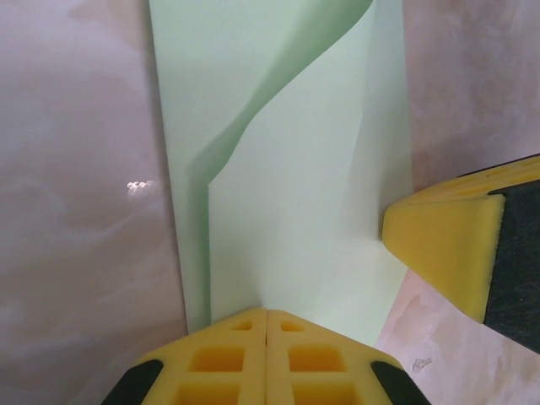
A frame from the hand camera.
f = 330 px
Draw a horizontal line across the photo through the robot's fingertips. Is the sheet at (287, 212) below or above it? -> Above.
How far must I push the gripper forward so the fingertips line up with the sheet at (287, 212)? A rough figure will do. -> 2cm.
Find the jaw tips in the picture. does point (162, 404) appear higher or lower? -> Lower.
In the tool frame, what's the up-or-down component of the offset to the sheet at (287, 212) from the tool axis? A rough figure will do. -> 3cm up.
